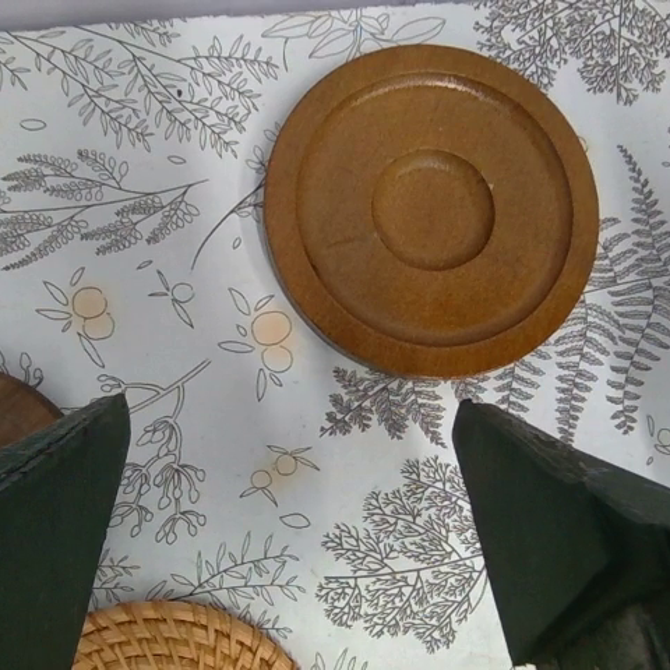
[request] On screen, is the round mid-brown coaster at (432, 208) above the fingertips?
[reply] Yes.
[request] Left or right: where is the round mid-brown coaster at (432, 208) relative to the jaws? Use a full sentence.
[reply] Aligning the TCP with the round mid-brown coaster at (432, 208) requires a shift to the right.
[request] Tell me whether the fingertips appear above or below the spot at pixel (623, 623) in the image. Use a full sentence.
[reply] In the image, the fingertips are above the spot at pixel (623, 623).
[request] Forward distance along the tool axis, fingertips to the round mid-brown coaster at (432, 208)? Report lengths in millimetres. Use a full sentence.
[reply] The approach depth from the fingertips to the round mid-brown coaster at (432, 208) is about 78 millimetres.
